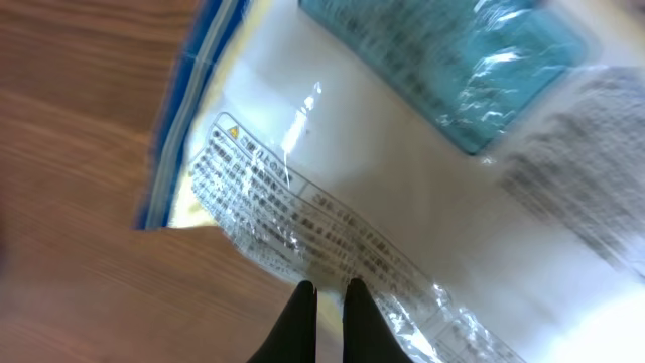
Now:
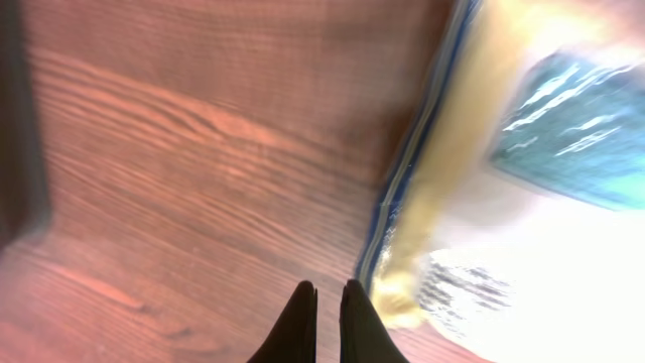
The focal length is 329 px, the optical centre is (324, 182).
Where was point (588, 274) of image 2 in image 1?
[582, 317]
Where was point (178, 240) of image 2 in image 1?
[142, 285]
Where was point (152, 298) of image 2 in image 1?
[118, 348]
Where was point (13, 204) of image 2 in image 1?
out of view
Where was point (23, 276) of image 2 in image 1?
out of view
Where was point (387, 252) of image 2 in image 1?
hidden
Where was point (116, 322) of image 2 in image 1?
out of view
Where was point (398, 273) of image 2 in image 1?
hidden
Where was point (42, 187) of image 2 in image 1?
out of view
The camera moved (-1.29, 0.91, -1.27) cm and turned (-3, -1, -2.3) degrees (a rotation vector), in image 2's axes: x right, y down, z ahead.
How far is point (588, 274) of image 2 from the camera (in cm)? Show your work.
In image 1: (582, 317)
Lens distortion: small
Corrected for the turn = (582, 317) rotated by (3, 1, 2.3) degrees = (581, 309)
Disparity in y = 309 − 274 = 35 px
Pixels from centre = 309 − 182 = 127 px
Depth = (focal length × move down − pixels from centre × move ahead) ÷ disparity = (329 × 0.91 − 127 × (-1.27)) ÷ 35 = (299.39 − (-161.29)) ÷ 35 = 460.68 ÷ 35 = 13.2 cm
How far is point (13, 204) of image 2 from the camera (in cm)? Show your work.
In image 1: out of view, so can't triangulate
Depth ≈ 21.0 cm
